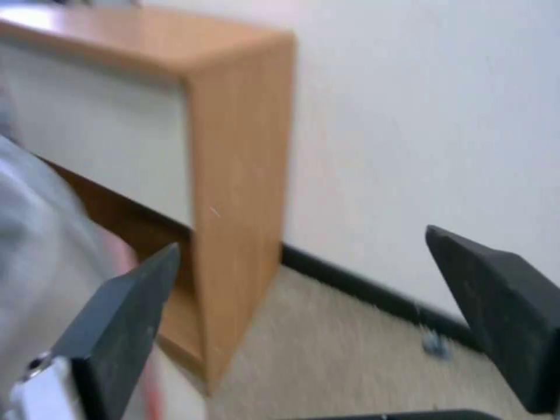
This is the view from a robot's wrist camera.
distance camera to pixel (458, 60) ... 45.0 centimeters.
camera-to-pixel (495, 89) distance ... 44.4 centimeters.
farther target (pixel (424, 149), pixel (167, 69)) ... Pixel (424, 149).
range to pixel (302, 33) ... 53.0 centimeters.
pixel (487, 142) camera distance ... 47.4 centimeters.
pixel (459, 95) depth ... 46.6 centimeters.
